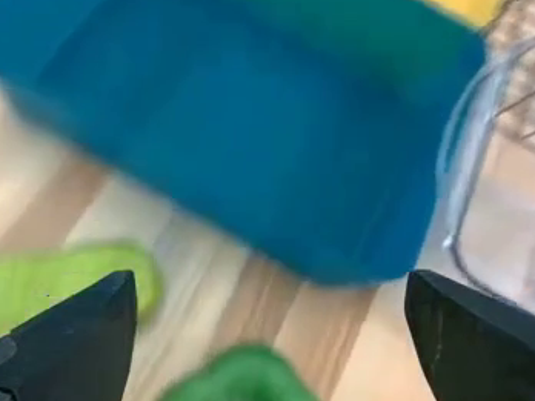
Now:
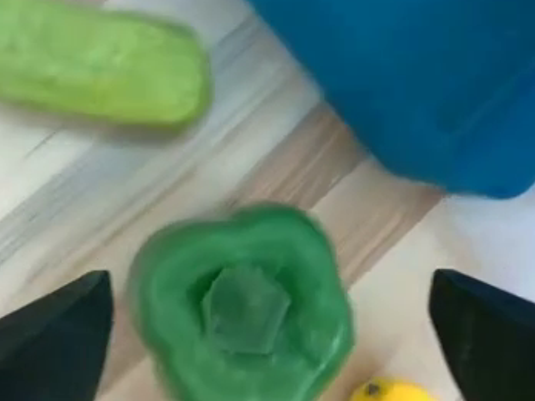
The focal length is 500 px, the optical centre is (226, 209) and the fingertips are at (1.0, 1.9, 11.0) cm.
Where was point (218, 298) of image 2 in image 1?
out of view
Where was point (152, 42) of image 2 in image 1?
[106, 259]
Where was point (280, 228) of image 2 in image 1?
[243, 363]
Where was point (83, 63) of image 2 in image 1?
[60, 292]
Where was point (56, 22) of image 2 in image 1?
[33, 271]
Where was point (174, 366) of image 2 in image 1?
out of view
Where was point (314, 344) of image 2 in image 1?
out of view
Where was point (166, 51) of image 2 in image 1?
[118, 261]
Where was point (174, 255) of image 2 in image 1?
out of view
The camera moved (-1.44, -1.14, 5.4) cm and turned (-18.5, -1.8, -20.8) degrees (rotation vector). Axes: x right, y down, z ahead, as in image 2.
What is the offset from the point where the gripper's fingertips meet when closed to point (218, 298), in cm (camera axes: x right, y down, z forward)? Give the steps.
Same point in image 1: out of view, so can't triangulate
Estimated depth ≈ 15.2 cm
Right of the camera = (x − centre x) × depth ÷ focal length = (218 − 226) × 15.2 ÷ 500 = -0.2 cm
Down from the camera = (y − centre y) × depth ÷ focal length = (298 − 209) × 15.2 ÷ 500 = 2.7 cm
From the fingertips = (right, down, depth) − fingertips = (-0.2, 2.7, 15.2) − (1.0, 1.9, 11.0) = (-1.2, 0.8, 4.2) cm
Between the fingers? no
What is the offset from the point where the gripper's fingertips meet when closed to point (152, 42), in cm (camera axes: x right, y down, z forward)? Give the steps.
Same point in image 1: (106, 259)
Lens distortion: small
Without the rotation = (106, 259) rotated by (18.5, 1.8, 20.8) degrees = (138, 54)
Disparity in x = 138 − 152 = -14 px
Pixels from centre = 138 − 226 = -88 px
Depth = (focal length × move right − pixels from centre × move ahead) ÷ disparity = (500 × (-1.44) − (-88) × 5.4) ÷ (-14) = (-720 − (-475.2)) ÷ (-14) = -244.8 ÷ (-14) = 17.5 cm
Right of the camera = (x − centre x) × depth ÷ focal length = (152 − 226) × 17.5 ÷ 500 = -2.6 cm
Down from the camera = (y − centre y) × depth ÷ focal length = (42 − 209) × 17.5 ÷ 500 = -5.8 cm
From the fingertips = (right, down, depth) − fingertips = (-2.6, -5.8, 17.5) − (1.0, 1.9, 11.0) = (-3.6, -7.7, 6.5) cm
Between the fingers? no
